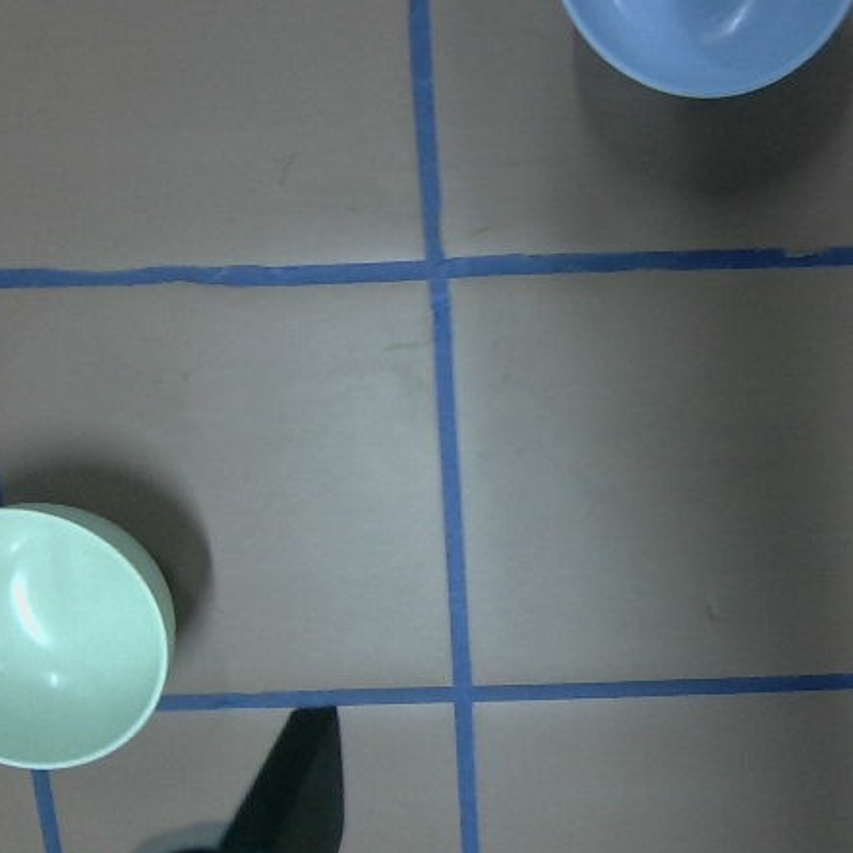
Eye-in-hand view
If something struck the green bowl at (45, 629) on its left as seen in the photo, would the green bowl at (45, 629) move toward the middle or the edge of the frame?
The middle.
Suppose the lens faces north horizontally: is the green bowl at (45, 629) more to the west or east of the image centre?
West.
